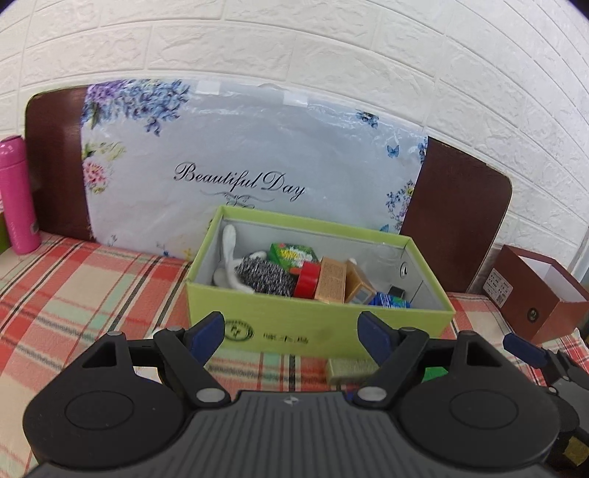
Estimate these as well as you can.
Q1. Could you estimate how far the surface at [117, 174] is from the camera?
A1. About 31.7 cm

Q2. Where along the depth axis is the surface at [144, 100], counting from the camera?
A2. About 27.2 cm

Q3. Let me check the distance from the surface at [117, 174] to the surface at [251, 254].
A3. About 22.5 cm

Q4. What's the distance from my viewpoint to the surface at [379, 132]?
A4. About 31.1 cm

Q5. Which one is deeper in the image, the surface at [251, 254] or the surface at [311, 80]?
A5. The surface at [251, 254]

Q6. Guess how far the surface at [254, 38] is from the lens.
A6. About 26.3 cm

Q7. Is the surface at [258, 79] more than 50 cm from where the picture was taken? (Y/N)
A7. N

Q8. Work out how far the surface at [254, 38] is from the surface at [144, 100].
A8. About 15.9 cm

